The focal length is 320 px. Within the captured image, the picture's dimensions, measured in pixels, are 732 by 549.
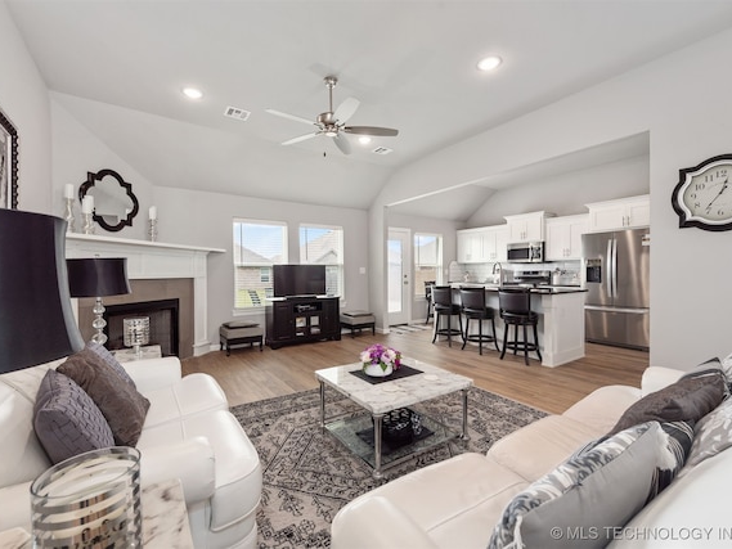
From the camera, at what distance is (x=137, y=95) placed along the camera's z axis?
3277mm

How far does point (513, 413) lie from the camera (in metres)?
2.70

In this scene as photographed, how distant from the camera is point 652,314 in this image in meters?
2.69

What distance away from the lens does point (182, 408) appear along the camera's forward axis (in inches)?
74.3

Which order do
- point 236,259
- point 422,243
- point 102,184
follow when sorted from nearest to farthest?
point 102,184 < point 236,259 < point 422,243

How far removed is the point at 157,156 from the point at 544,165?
611 centimetres

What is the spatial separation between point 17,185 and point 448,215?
711cm

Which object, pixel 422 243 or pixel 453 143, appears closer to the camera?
pixel 453 143

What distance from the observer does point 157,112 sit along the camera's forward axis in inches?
144

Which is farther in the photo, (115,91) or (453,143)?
(453,143)

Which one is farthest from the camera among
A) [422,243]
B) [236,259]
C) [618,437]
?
[422,243]

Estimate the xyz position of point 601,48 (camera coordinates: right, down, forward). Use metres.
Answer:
(1.85, -1.78, 2.46)

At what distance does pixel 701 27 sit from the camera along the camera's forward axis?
2251mm

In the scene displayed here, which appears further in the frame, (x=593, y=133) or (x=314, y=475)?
(x=593, y=133)

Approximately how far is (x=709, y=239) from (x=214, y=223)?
19.3 ft

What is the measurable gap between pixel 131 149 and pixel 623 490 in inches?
209

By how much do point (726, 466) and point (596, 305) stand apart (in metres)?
5.50

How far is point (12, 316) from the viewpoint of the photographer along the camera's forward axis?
57 cm

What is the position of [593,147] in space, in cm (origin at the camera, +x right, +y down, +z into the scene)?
(221, -124, 303)

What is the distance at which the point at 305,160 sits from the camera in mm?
5054

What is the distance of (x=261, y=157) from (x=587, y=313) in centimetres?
581

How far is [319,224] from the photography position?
6237mm

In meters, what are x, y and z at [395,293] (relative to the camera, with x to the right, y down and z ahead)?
(0.69, 0.44, 7.28)
